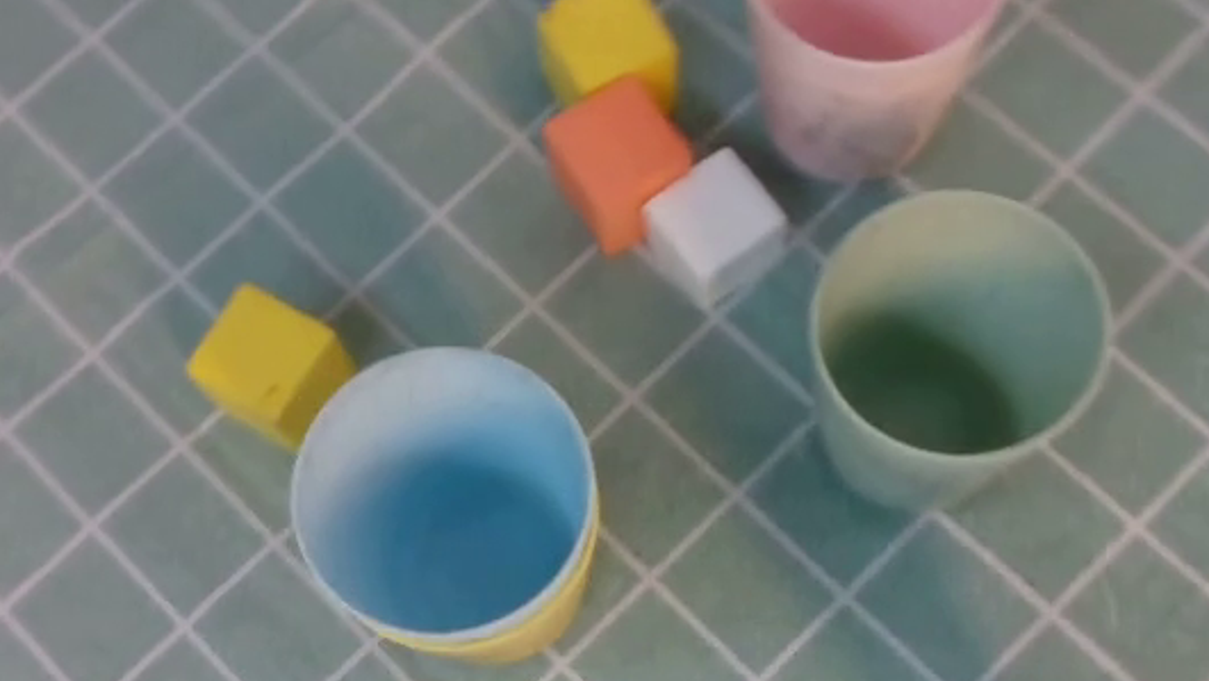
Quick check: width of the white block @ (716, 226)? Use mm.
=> 43 mm
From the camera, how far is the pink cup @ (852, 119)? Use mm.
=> 440 mm
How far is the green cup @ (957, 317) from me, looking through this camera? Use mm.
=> 444 mm
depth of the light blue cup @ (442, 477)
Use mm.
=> 429 mm
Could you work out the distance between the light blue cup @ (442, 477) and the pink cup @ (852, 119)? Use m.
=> 0.173 m
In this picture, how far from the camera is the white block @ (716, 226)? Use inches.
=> 18.1 in
